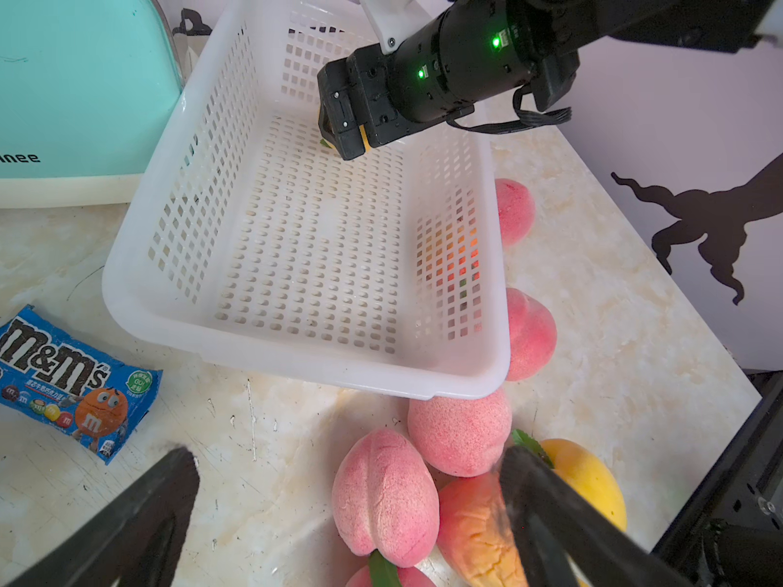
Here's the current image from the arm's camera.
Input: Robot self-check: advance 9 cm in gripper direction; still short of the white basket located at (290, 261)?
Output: yep
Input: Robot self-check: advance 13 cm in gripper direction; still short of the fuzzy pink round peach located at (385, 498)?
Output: nope
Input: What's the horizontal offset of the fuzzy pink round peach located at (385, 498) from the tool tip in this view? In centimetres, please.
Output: right: 2.6 cm
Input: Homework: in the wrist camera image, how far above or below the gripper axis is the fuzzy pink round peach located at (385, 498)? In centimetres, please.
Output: down: 12.1 cm
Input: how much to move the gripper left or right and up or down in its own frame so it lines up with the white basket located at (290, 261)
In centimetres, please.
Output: left: 5.2 cm; down: 4.0 cm
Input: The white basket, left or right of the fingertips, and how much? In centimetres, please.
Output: left: 5.2 cm
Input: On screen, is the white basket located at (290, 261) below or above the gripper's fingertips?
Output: above
